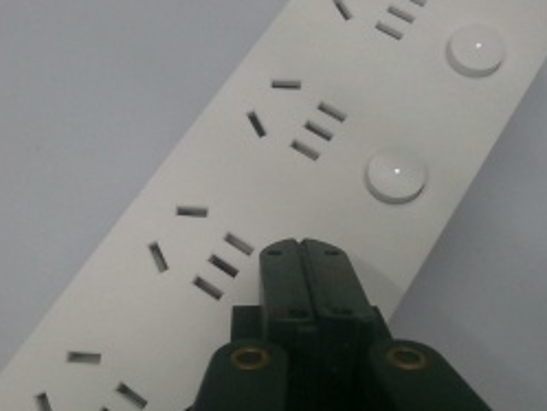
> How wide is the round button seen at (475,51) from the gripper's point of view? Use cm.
1.4
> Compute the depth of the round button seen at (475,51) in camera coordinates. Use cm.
11.9
